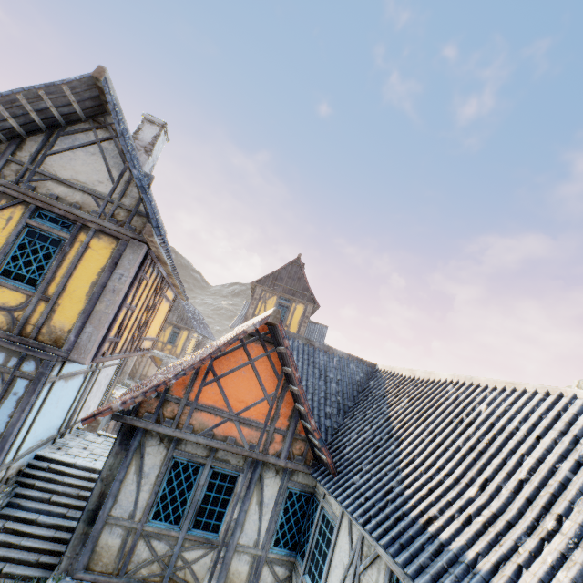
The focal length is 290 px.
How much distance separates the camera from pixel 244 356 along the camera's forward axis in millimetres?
6555

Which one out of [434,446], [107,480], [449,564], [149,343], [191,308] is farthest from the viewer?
[191,308]

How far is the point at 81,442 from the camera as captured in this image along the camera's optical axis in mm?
8617

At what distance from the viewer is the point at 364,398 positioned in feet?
27.8

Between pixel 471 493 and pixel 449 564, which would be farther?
pixel 471 493

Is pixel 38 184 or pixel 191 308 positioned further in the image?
pixel 191 308

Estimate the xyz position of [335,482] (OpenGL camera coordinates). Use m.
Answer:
(0.87, -3.77, -5.76)

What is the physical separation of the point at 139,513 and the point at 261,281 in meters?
15.2

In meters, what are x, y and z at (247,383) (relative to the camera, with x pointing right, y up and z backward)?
(-0.98, -2.03, -6.48)

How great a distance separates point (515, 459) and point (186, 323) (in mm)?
27476

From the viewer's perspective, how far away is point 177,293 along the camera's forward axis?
14.0m

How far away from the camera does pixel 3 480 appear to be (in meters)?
6.04

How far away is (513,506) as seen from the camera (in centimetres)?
370

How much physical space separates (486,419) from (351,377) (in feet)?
14.5

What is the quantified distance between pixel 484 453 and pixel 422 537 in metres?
1.70

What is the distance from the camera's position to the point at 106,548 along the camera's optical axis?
573cm

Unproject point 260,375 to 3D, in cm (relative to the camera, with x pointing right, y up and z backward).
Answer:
(-69, -190, -659)

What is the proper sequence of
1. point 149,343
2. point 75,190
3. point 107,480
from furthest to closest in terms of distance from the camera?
1. point 149,343
2. point 75,190
3. point 107,480

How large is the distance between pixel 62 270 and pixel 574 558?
9.35m

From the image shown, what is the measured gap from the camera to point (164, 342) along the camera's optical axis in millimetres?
27812

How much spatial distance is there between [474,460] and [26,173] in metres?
10.6

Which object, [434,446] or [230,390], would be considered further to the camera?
[230,390]

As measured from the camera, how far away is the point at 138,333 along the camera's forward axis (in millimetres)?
9711
